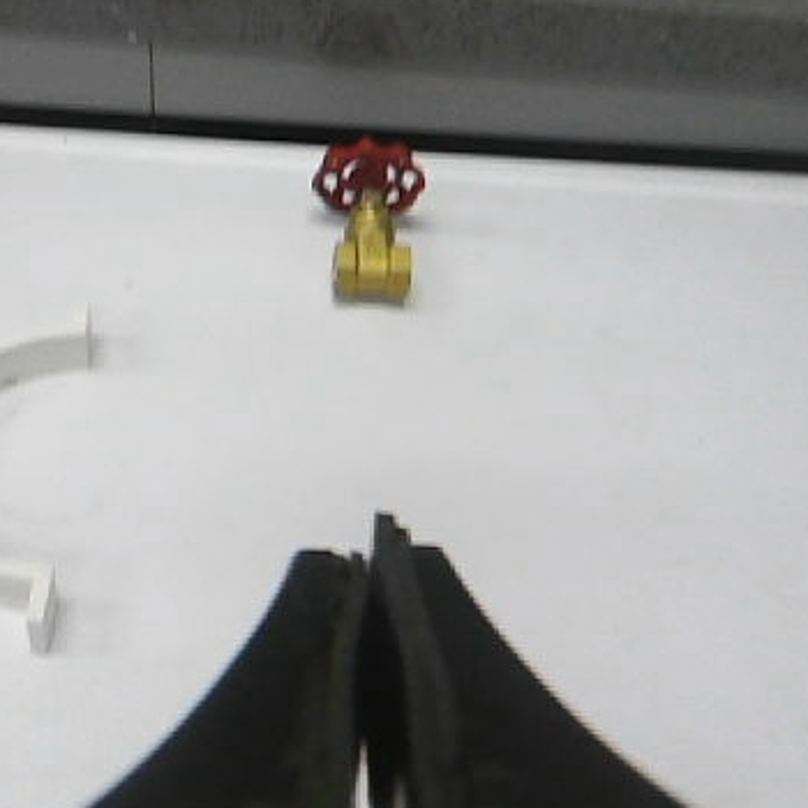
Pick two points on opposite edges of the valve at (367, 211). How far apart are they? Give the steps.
Real size ≈ 7.4 cm
Opposite edges: (363, 299), (371, 138)
Size in pixels = √((371 - 363)² + (299 - 138)²) = 161 px
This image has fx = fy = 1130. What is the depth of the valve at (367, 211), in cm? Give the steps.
Depth = focal length × real size / size in pixels = 1130 × 7.4 / 161 = 51.9 cm
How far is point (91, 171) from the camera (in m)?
0.55
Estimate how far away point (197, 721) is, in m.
0.08
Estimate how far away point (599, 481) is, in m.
0.44
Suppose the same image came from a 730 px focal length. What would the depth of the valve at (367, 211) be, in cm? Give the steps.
Depth = focal length × real size / size in pixels = 730 × 7.4 / 161 = 33.6 cm
